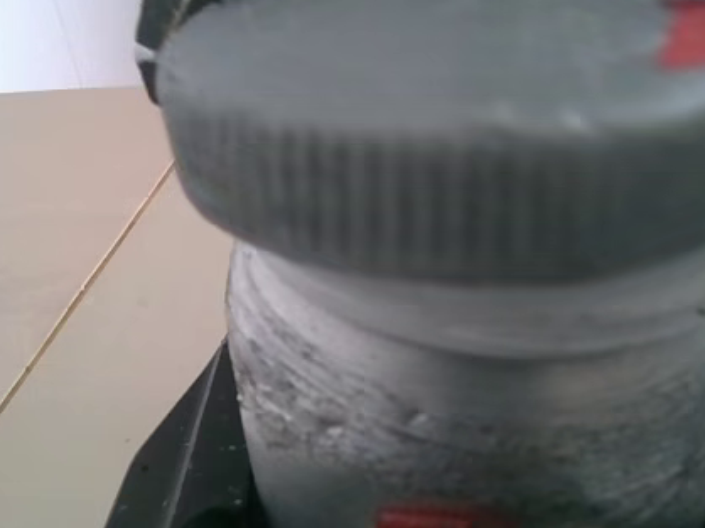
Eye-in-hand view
What's the camera depth reading for the jar at (483, 432)? Measure in mm.
54 mm.
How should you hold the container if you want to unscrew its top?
Grip the ridged edge of the grey lid firmly and twist while the body is kept still.
Depth of the spot at pixel (225, 461) from the viewer? Measure in mm.
Depth: 62 mm.
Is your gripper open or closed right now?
Can't tell; the container blocks the view
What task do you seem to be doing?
Possibly handling a lidded container
